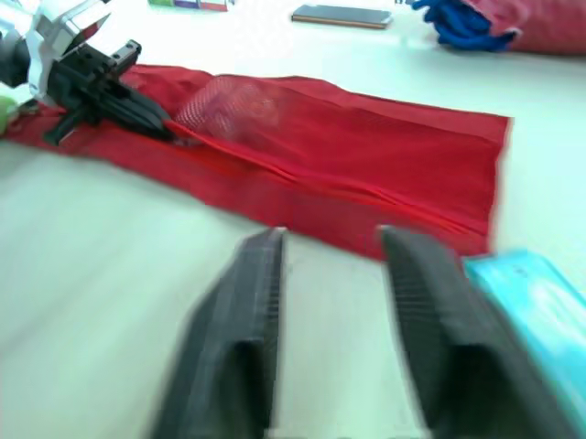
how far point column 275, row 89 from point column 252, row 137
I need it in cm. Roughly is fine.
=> Roughly 8 centimeters.
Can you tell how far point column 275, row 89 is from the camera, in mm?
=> Roughly 336 millimeters.
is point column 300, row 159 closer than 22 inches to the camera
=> Yes.
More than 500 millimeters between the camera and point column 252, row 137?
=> No.
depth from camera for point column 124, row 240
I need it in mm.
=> Roughly 233 millimeters.
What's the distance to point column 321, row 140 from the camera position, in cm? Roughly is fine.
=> Roughly 29 centimeters.
